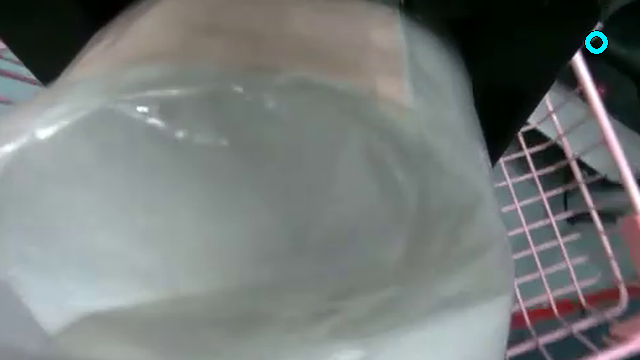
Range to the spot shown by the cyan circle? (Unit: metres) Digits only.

0.752

